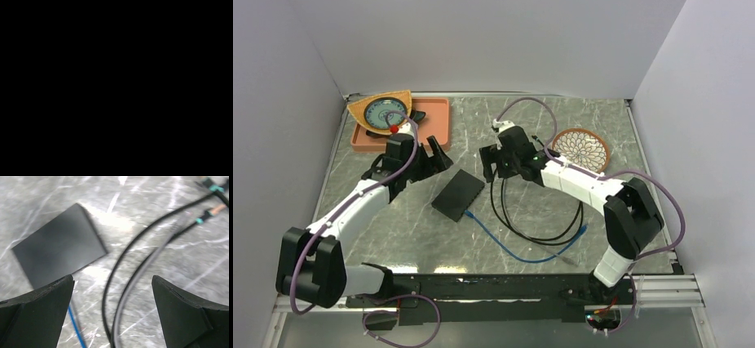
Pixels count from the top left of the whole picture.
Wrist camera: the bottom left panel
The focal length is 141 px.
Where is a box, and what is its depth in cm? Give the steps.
Position in the image: (59, 252)
Edge pixels: (45, 224), (73, 272)
Size in the image = √((73 − 45)² + (272 − 224)²) = 56 px
Real size ≈ 9.8 cm
Depth = focal length × real size / size in the image = 141 × 9.8 / 56 = 24.7 cm
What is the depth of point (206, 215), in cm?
21.5
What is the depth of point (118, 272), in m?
0.258
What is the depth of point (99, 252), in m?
0.234
